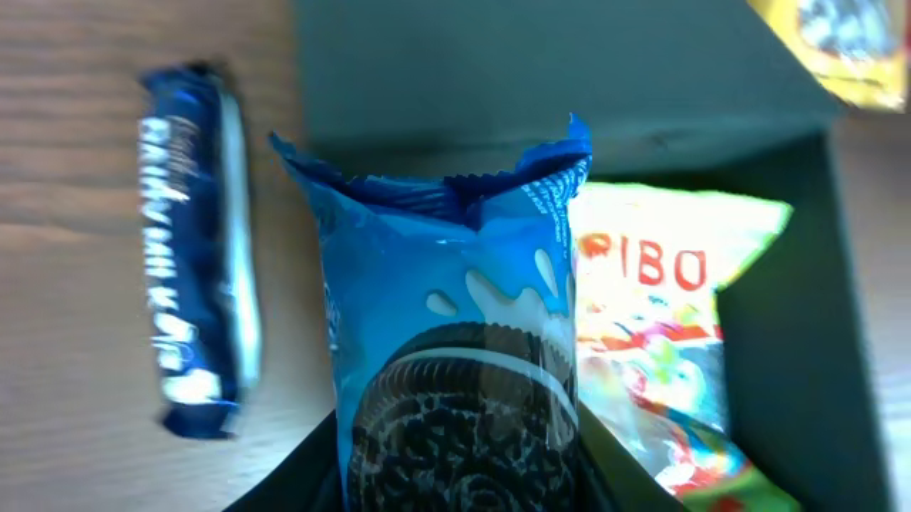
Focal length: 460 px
From the camera's viewpoint, the closer of the Oreo packet at column 447, row 248 and the Cadbury Dairy Milk bar at column 201, row 290 is the Oreo packet.
Along its longest axis, the Cadbury Dairy Milk bar at column 201, row 290 measures fourteen centimetres.
